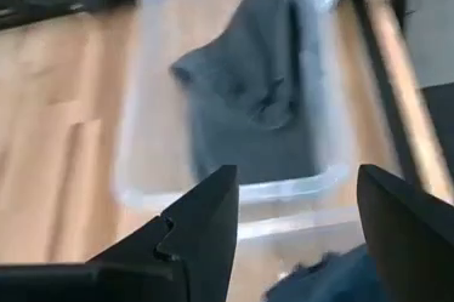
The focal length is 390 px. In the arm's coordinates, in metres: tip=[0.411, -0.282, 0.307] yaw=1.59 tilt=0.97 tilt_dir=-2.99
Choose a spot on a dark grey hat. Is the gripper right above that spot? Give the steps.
Dark grey hat: pixel (260, 75)
Spot straight below the gripper: (331, 283)
Error right in the picture ≈ -0.061 m
Error up in the picture ≈ 0.229 m
Picture right, in the arm's axes = (cos(yaw), sin(yaw)) = (cos(1.59), sin(1.59)) = (-0.019, 1.000)
Picture up, in the arm's axes = (-sin(yaw), cos(yaw)) = (-1.000, -0.019)
Move = error right × picture right + error up × picture up = -0.061 × (-0.019, 1.000) + 0.229 × (-1.000, -0.019) = (-0.228, -0.065) m
Target = tip + move = (0.411, -0.282) + (-0.228, -0.065) = (0.183, -0.347) m
Distance to move = √((-0.228)² + (-0.065)²) = 0.237 m
Lined up (within 0.02 m)? 0.237 ≥ 0.02, so no
